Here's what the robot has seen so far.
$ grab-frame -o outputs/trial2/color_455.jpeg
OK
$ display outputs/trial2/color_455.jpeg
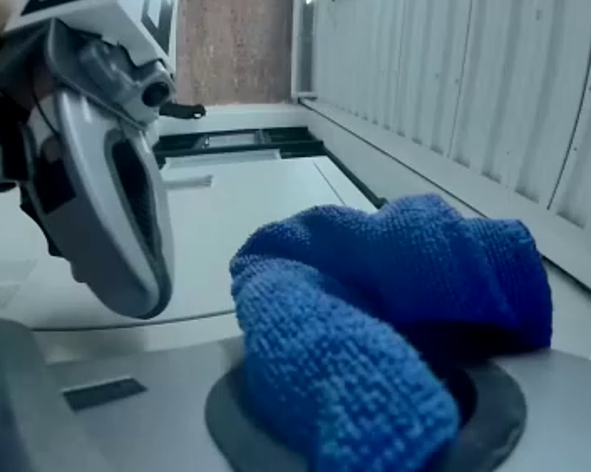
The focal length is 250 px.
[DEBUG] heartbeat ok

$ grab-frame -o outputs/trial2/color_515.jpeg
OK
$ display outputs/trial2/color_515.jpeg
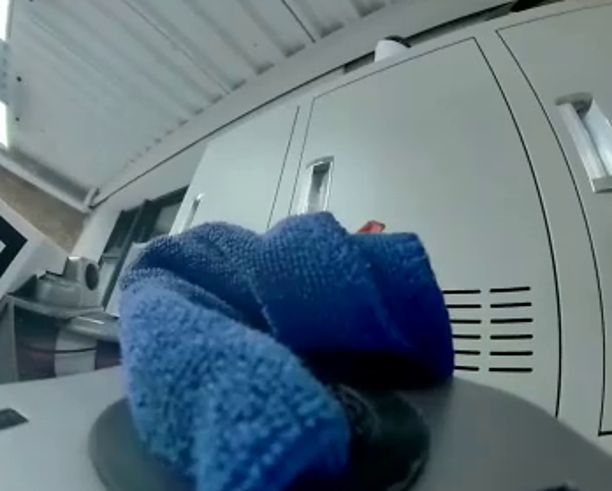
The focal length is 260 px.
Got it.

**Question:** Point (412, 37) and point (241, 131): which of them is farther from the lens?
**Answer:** point (412, 37)

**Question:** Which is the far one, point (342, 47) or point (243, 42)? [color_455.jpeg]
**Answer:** point (243, 42)

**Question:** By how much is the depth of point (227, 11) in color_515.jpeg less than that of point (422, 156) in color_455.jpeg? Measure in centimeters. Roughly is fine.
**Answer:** 45cm

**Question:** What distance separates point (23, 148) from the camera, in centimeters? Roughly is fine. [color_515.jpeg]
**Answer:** 285cm

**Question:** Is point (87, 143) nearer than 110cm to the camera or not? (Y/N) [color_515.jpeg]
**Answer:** N

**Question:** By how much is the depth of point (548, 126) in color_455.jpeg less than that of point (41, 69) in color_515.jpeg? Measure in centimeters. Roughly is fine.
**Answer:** 78cm

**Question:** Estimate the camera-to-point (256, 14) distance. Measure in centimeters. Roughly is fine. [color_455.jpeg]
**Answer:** 347cm

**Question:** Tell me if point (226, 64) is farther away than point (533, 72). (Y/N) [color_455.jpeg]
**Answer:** Y

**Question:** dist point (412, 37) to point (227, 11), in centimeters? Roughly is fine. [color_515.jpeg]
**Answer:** 103cm

